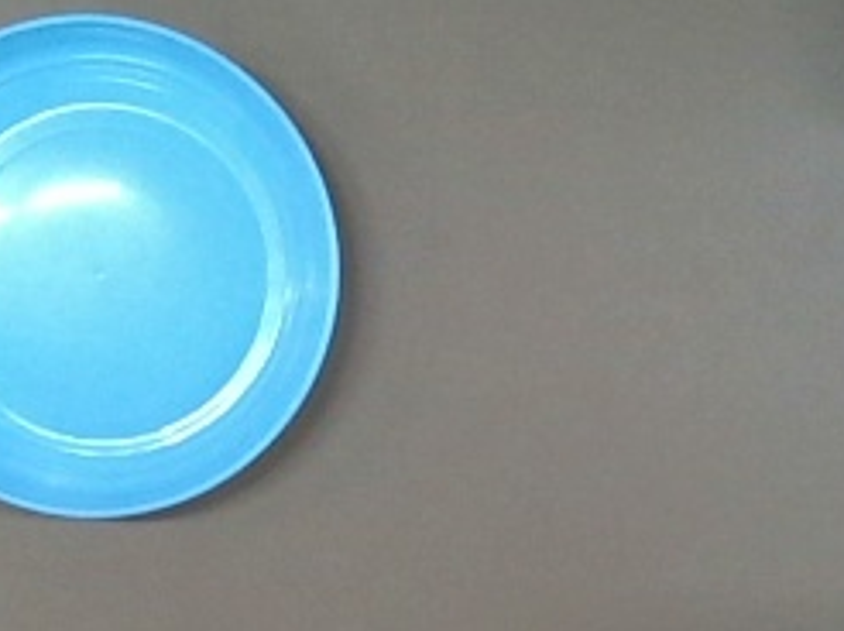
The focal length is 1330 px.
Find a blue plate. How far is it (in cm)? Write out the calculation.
Pixel: (90, 241)
Opposite edges: (90, 18), (90, 516)
Apparent size = 516 - 18 = 498 px
True size ≈ 19.9 cm
Distance from the camera = focal length × true size / apparent size = 1330 × 19.9 / 498 = 53.1 cm
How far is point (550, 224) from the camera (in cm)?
55.0
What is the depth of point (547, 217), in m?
0.55
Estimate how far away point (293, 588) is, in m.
0.57
